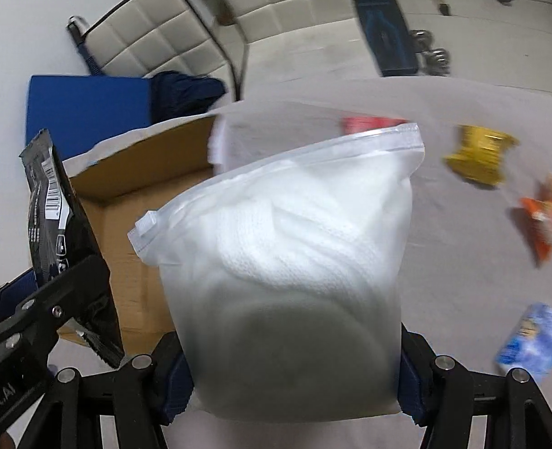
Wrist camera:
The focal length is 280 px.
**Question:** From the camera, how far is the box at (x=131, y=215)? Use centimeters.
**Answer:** 41.8

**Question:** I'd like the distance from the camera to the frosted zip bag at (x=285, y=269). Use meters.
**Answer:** 0.079

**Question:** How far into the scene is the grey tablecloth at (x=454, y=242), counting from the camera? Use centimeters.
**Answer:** 26.3

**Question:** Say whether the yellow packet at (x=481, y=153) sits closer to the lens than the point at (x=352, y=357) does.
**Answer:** Nope.

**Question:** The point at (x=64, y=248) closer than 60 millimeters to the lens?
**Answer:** Nope.

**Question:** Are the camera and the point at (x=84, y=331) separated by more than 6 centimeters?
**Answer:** Yep.

